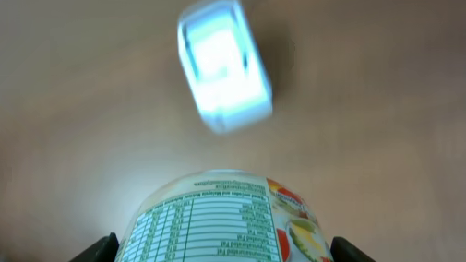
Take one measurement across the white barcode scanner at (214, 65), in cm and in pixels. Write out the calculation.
Actual span ≈ 9.4 cm
Edge pixels: (186, 76), (256, 50)
Span in the image = √((256 − 186)² + (76 − 50)²) = 75 px
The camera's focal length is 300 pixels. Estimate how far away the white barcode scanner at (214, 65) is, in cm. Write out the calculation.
Distance from the camera = focal length × actual span / span in the image = 300 × 9.4 / 75 = 37.6 cm
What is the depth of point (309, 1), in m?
0.428
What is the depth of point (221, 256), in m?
0.068
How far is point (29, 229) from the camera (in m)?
0.521
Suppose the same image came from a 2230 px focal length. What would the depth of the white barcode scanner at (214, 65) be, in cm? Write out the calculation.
Distance from the camera = focal length × actual span / span in the image = 2230 × 9.4 / 75 = 279.5 cm
